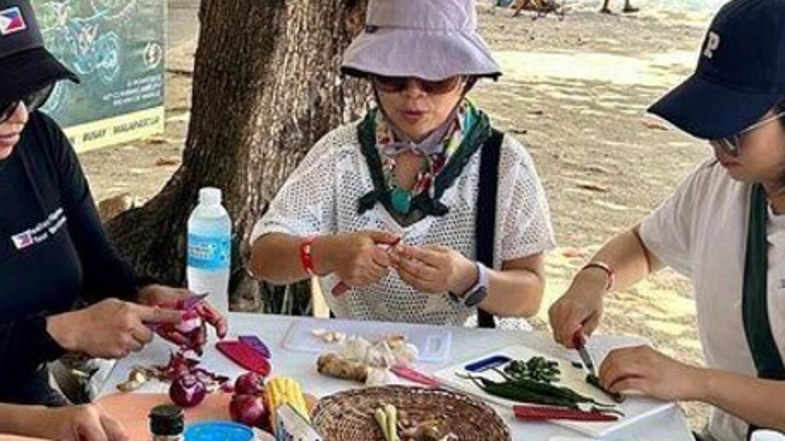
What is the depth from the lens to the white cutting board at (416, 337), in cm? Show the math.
Opposite edges: (285, 333), (452, 345)
Actual size across the line of sight ≈ 38.6 cm
Apparent size = √((452 - 285)² + (345 - 333)²) = 167 px
Focal length ≈ 1090 px
Distance = focal length · actual size / apparent size = 1090 · 38.6 / 167 = 251.9 cm
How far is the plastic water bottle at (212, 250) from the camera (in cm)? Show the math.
Opposite edges: (216, 187), (211, 307)
Actual size across the line of sight ≈ 30.0 cm
Apparent size = √((216 - 211)² + (307 - 187)²) = 120 px
Distance = focal length · actual size / apparent size = 1090 · 30.0 / 120 = 272.5 cm
